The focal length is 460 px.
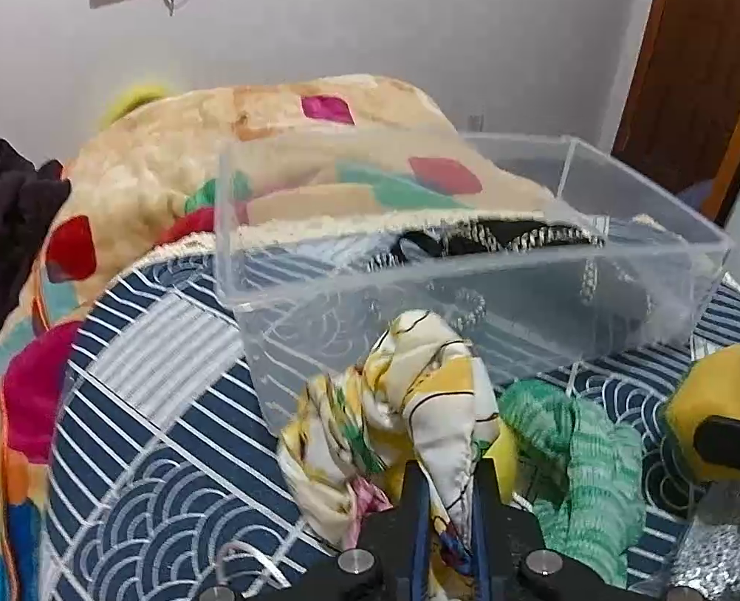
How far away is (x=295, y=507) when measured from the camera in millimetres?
156

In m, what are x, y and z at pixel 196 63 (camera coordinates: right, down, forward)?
(-0.581, -0.764, 1.242)

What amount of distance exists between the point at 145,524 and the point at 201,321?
11.7cm

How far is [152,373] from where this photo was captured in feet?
0.675

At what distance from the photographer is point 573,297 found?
0.179m

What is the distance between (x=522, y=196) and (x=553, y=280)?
200 millimetres

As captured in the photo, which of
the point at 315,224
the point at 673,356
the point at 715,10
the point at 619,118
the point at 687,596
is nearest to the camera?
the point at 687,596

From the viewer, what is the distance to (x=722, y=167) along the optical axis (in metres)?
1.003

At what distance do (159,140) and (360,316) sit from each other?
63.4cm

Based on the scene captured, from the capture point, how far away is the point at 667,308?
0.209 m

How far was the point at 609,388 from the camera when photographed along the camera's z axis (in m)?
0.205

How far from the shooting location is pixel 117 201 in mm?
534

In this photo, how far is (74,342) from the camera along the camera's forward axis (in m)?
0.241

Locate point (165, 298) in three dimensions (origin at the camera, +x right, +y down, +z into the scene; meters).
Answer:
(-0.124, -0.004, 0.254)

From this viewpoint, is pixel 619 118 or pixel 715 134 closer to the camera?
pixel 715 134

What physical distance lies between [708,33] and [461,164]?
205.1 cm

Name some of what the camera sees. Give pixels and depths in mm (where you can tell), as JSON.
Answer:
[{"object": "green knitted glove", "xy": [571, 452], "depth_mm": 127}, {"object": "clear plastic bin", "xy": [475, 297]}]

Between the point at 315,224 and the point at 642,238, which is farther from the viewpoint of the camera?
the point at 315,224
